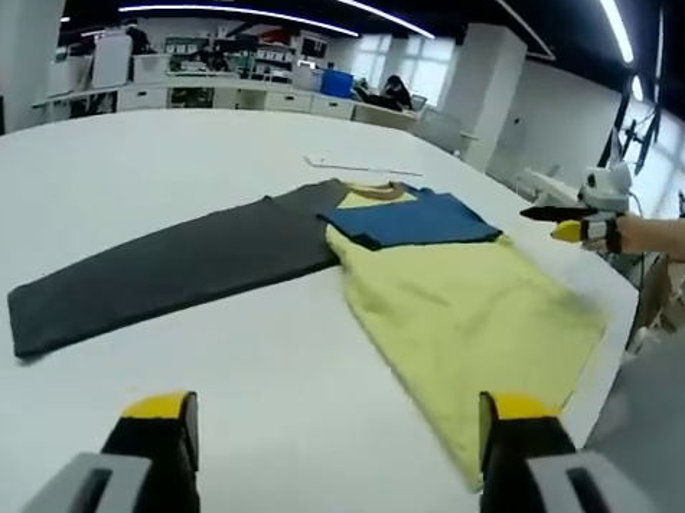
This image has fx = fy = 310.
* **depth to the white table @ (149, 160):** 0.424 m
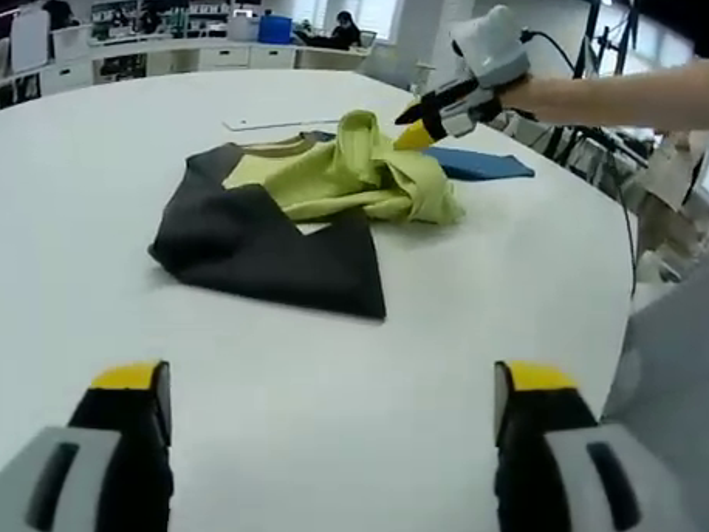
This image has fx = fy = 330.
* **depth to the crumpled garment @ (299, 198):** 0.309 m
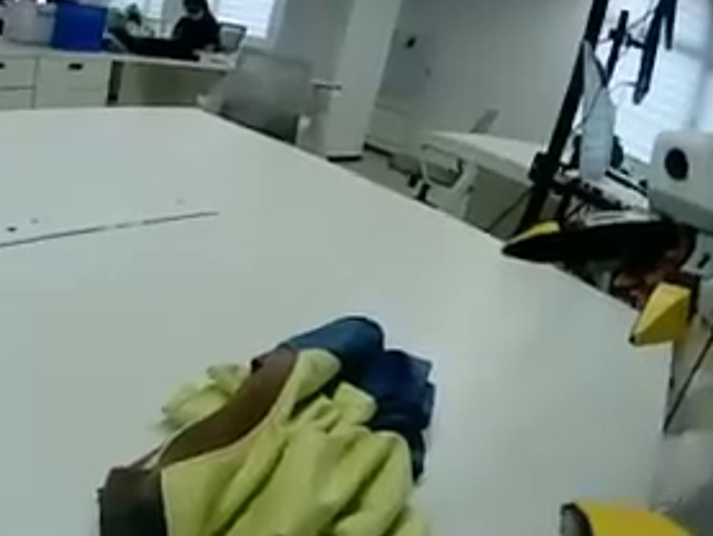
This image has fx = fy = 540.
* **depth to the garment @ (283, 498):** 0.207 m
